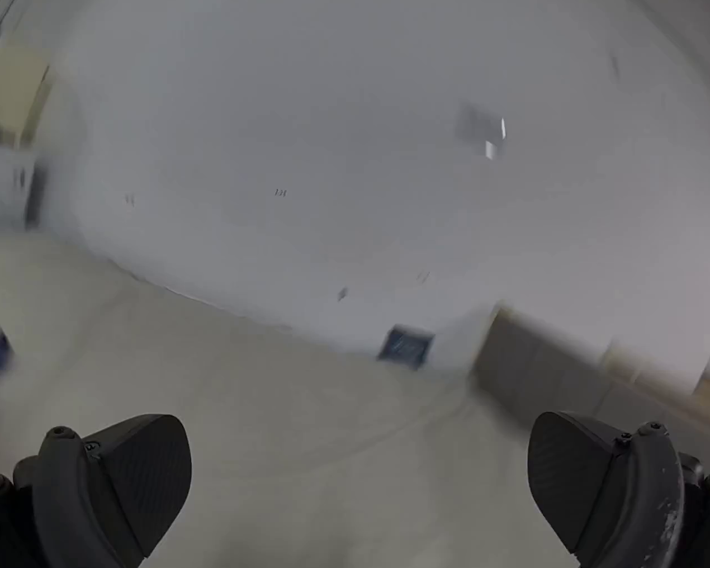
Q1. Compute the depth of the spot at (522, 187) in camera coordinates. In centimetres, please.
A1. About 118.4 cm.

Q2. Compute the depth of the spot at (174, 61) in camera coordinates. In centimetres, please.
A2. About 97.7 cm.

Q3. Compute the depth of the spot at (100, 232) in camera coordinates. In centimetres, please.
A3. About 108.4 cm.

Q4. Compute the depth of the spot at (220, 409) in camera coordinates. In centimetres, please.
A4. About 52.4 cm.

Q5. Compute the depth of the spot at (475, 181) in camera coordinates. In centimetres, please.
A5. About 116.7 cm.

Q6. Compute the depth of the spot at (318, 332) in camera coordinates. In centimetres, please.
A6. About 122.6 cm.

